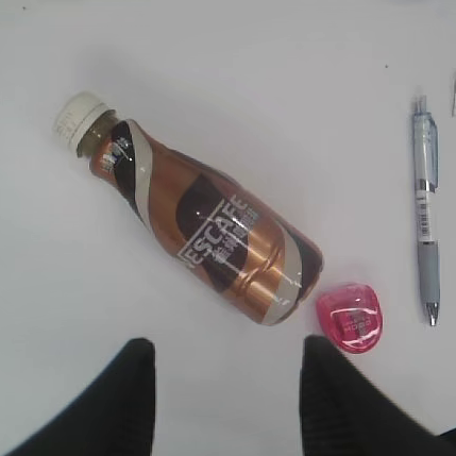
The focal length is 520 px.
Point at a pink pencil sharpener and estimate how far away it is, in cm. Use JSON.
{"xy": [351, 317], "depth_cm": 32.7}
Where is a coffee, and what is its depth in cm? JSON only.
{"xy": [208, 239], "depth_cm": 27.6}
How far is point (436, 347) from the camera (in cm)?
35.2
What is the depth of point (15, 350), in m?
0.320
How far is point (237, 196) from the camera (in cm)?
28.2
